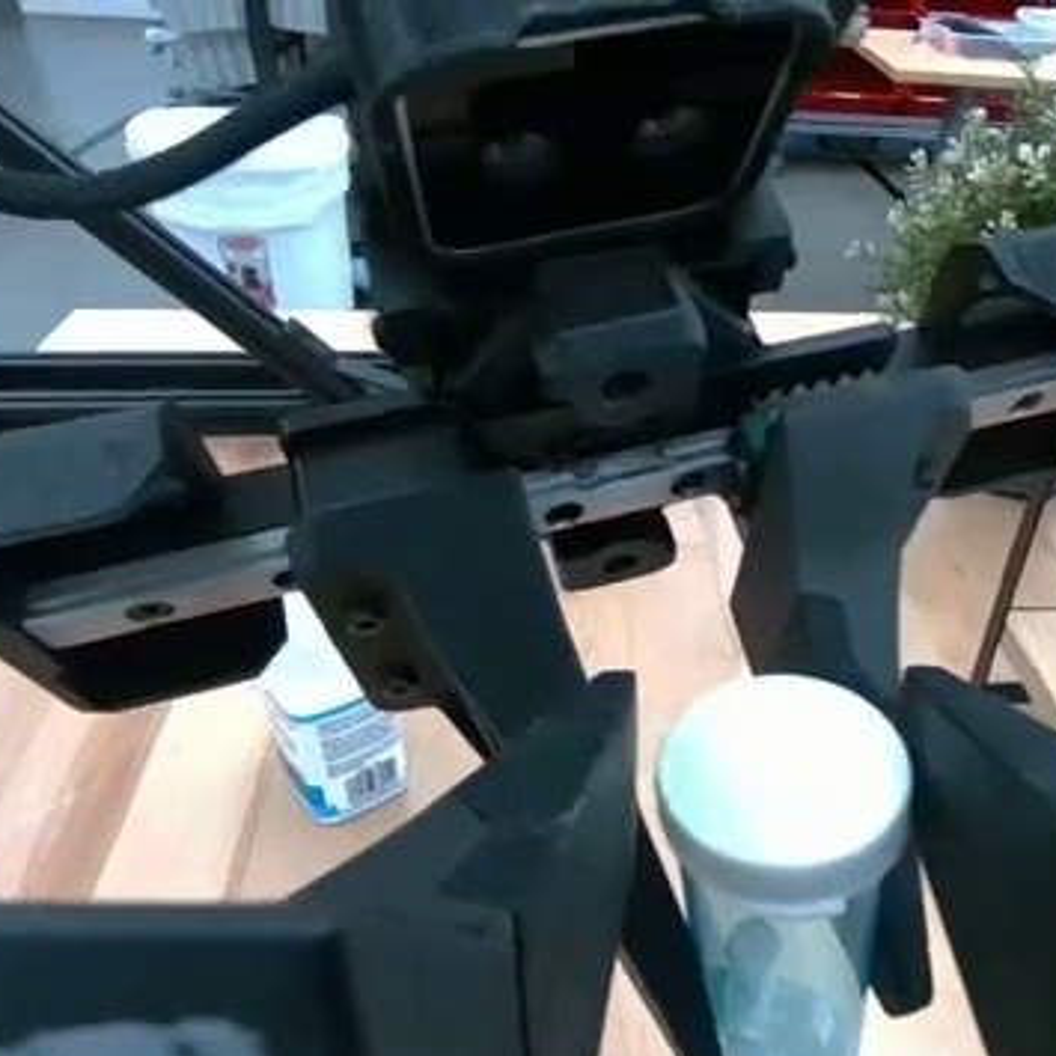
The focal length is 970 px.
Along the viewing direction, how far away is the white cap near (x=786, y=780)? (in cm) That's 10.1 centimeters.
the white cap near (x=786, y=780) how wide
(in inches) Looks like 1.0 inches.
